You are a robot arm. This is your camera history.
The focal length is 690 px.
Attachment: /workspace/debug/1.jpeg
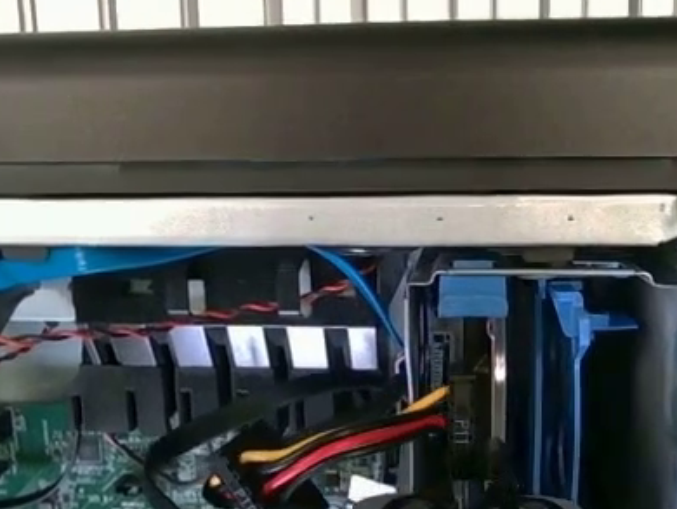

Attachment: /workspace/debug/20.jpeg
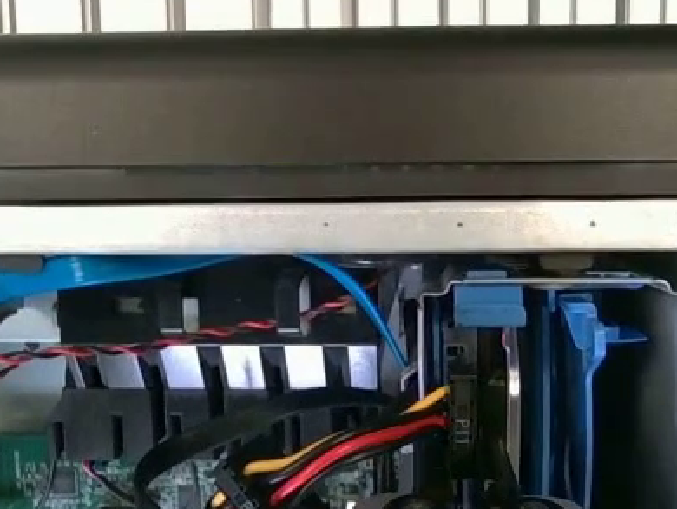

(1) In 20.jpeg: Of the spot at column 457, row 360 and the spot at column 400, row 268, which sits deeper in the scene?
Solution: spot at column 400, row 268
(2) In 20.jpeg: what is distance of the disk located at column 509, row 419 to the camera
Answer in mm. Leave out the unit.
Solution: 163
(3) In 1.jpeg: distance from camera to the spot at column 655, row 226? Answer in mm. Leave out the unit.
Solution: 139
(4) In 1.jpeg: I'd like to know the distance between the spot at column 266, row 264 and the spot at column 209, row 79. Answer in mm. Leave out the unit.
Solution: 82
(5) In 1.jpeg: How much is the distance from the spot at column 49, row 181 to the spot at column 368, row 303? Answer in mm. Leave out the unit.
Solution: 99
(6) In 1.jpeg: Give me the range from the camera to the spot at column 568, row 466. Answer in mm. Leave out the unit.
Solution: 188
